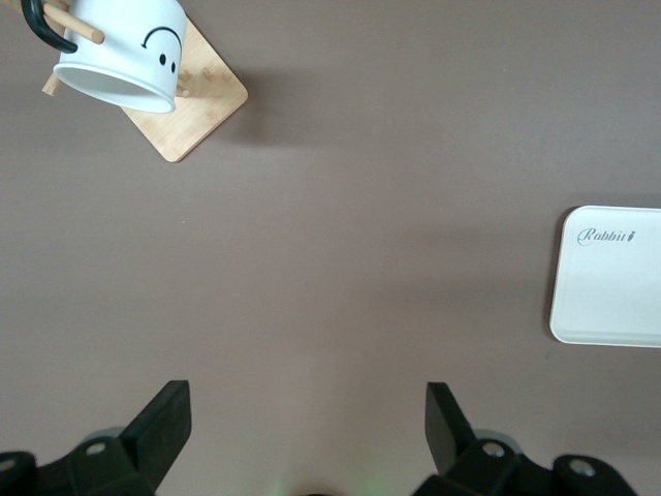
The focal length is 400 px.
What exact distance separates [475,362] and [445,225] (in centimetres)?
23.2

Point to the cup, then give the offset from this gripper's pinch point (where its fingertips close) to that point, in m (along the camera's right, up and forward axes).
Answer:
(120,58), offset (-0.158, 0.215, 0.148)

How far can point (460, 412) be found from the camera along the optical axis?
0.405ft

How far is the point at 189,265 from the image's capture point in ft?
2.076

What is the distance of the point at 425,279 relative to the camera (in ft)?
2.074

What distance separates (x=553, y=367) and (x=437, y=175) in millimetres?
371

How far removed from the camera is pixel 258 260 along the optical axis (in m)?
0.631

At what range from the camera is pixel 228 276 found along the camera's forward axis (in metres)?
0.635

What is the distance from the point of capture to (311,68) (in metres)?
0.583

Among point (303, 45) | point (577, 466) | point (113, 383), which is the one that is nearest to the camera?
point (577, 466)

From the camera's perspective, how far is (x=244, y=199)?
0.615 metres

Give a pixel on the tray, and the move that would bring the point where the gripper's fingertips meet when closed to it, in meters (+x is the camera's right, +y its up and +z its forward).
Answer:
(608, 275), offset (0.444, 0.026, 0.461)

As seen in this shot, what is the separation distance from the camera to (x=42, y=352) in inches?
25.98

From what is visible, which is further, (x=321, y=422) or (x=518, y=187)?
(x=321, y=422)

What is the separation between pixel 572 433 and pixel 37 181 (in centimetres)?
96.1

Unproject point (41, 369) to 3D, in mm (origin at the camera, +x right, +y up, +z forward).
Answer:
(-489, -196, 665)

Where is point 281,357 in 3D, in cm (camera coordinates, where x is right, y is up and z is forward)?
(-8.6, -17.2, 65.6)

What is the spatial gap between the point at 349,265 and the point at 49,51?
0.546m

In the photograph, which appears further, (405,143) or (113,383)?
(113,383)
